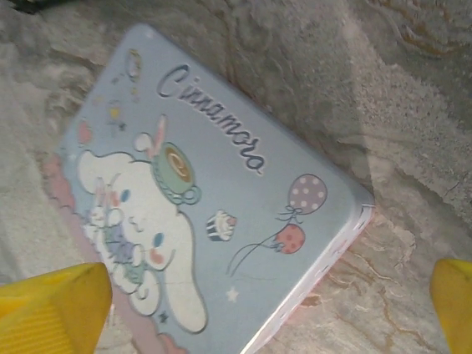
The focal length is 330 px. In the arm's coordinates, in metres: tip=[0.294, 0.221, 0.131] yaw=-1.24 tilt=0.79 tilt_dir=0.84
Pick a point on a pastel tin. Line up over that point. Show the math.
Pastel tin: pixel (215, 219)
Going straight down, the gripper lands at: (316, 263)
Gap right in the image ~ -0.048 m
Gap up in the image ~ 0.018 m
Image right, in the arm's axes = (cos(yaw), sin(yaw)) = (cos(-1.24), sin(-1.24)) = (0.325, -0.946)
Image up, in the arm's axes = (-sin(yaw), cos(yaw)) = (0.946, 0.325)
Move = gap right * image right + gap up * image up = -0.048 * (0.325, -0.946) + 0.018 * (0.946, 0.325) = (0.001, 0.051) m
Target = tip + move = (0.294, 0.221) + (0.001, 0.051) = (0.295, 0.272) m
Distance to move = sqrt(0.001**2 + 0.051**2) = 0.051 m
Already lined up (within 0.02 m)? 0.051 >= 0.02, so no
